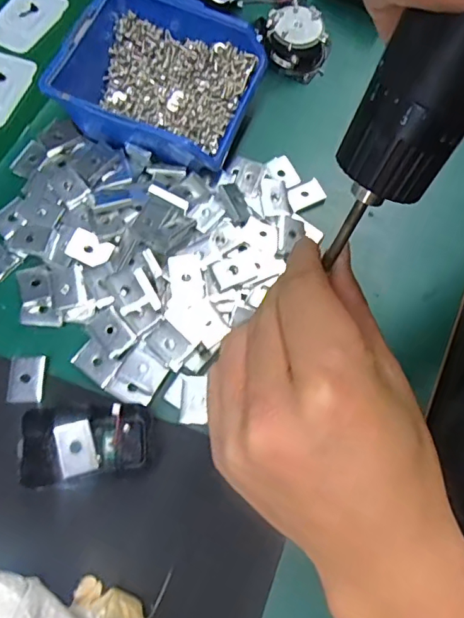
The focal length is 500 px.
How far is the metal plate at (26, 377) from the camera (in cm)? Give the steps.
Opposite edges: (26, 357), (26, 404)
Actual span: about 2.9 cm
Apparent span = 404 - 357 = 47 px
Depth = focal length * actual span / apparent span = 500 * 2.9 / 47 = 30.9 cm
